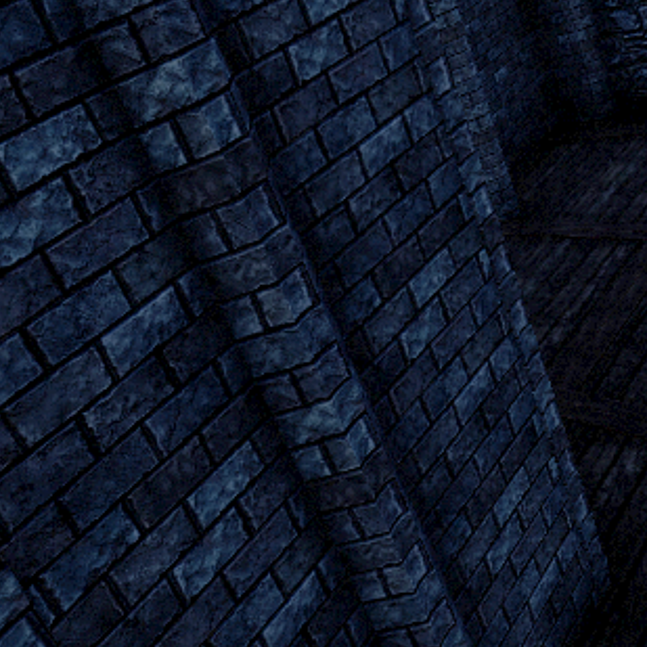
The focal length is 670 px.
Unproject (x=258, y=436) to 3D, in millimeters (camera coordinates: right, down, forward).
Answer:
(-288, 443, 2884)

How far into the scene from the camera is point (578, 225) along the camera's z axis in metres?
9.18

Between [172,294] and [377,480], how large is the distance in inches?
50.9

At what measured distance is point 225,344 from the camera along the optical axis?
2688 mm

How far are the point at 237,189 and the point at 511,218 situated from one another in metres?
8.23

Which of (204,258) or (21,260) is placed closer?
(21,260)

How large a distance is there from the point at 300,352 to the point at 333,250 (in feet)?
1.81

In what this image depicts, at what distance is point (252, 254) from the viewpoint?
8.27ft

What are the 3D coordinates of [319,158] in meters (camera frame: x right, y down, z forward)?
(-0.03, -0.74, 2.91)

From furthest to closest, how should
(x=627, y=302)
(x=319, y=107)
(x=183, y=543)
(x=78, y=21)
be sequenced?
(x=627, y=302) > (x=319, y=107) > (x=183, y=543) > (x=78, y=21)

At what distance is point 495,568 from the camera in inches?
168

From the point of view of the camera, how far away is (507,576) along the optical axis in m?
4.38

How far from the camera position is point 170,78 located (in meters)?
2.16

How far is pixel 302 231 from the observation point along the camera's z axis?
2.90 meters

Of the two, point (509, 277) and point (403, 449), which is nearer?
point (403, 449)

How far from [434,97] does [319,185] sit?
3.06 ft

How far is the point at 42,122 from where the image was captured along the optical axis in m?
2.01

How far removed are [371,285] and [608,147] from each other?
8.99m

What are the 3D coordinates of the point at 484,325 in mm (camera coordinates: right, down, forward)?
(853, -29, 3944)

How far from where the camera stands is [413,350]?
353 centimetres

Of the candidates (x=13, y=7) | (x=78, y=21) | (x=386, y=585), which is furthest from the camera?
(x=386, y=585)

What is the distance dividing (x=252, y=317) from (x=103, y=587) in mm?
1090

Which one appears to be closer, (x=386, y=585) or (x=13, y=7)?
(x=13, y=7)
